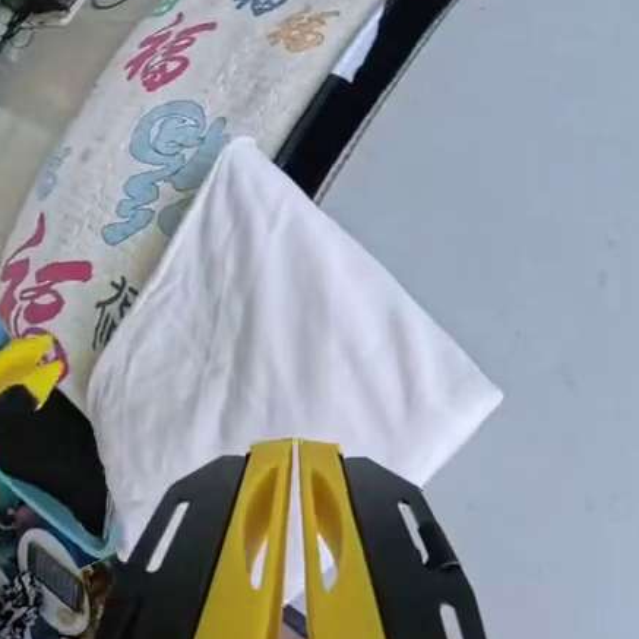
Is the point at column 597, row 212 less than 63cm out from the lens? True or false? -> true
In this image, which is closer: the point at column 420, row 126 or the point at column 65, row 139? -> point at column 420, row 126
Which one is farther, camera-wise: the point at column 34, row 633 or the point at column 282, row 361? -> point at column 34, row 633
